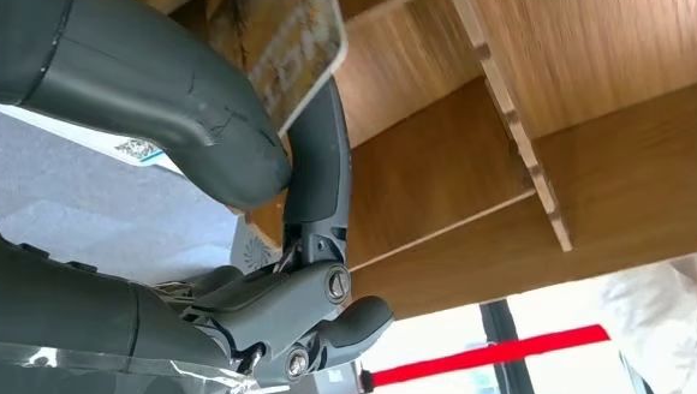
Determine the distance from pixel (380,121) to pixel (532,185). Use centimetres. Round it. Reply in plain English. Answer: A straight line from pixel (380,121) to pixel (532,185) would be 7 centimetres long.
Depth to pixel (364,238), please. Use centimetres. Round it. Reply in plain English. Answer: In this image, the depth of pixel (364,238) is roughly 23 centimetres.
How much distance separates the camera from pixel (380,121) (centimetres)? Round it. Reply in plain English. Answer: From the lens, pixel (380,121) is about 23 centimetres away.
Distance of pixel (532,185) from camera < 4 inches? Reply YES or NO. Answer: NO
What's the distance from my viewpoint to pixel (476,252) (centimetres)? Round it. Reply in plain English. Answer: The range from the camera to pixel (476,252) is 24 centimetres.
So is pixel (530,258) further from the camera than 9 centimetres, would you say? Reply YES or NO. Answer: YES
